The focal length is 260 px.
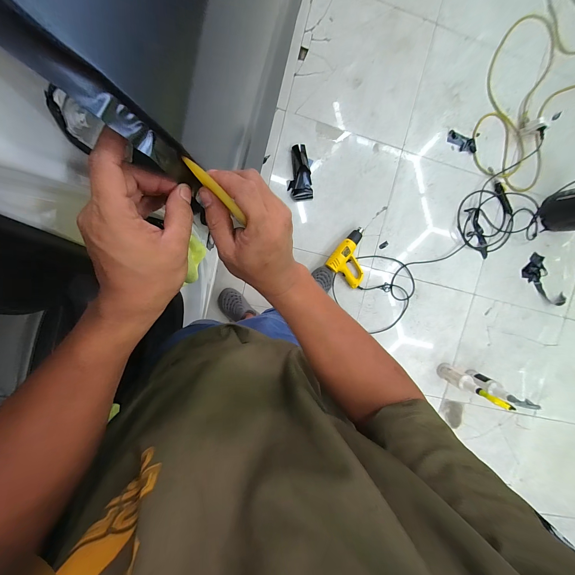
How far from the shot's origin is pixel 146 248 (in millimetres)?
187

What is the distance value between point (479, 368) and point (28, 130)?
6.287ft

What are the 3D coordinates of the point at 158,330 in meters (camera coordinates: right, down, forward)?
(-0.378, 0.127, 0.749)

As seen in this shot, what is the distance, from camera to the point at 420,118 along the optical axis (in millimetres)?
1310

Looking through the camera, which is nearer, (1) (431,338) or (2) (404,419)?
(2) (404,419)

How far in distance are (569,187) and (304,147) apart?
1527 millimetres

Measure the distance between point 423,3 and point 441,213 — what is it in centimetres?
103.0

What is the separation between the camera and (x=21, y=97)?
0.154m

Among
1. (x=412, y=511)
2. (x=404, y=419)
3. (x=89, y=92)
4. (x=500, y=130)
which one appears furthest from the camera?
(x=500, y=130)

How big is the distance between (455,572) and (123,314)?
0.275 m

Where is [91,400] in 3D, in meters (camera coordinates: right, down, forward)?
(-0.157, 0.091, 0.205)

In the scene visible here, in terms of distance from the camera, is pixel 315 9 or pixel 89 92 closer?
pixel 89 92

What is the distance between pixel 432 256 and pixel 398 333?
45.4 cm

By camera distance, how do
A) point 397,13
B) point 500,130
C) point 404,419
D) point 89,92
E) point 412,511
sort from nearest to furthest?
point 89,92 < point 412,511 < point 404,419 < point 397,13 < point 500,130

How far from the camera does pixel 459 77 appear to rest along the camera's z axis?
1329mm

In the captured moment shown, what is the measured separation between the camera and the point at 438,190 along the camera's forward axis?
1357 millimetres

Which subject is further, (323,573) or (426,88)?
(426,88)

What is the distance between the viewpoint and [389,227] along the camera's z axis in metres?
1.337

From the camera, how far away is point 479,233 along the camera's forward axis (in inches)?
54.95

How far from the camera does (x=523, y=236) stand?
1409 millimetres

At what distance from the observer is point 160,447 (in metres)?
0.201

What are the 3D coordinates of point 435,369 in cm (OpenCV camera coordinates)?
(84.9, 46.8, 146.2)

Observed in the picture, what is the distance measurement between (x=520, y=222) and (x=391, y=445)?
1715 millimetres
